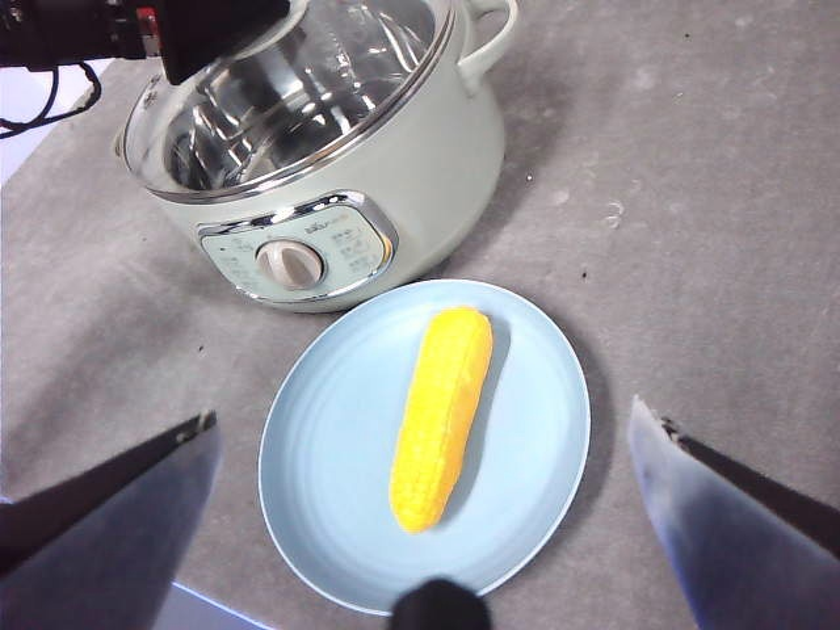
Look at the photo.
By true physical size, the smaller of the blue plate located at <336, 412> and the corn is the corn.
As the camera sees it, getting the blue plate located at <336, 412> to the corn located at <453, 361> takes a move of 7.4 centimetres to the right, 3.7 centimetres up and 4.6 centimetres back.
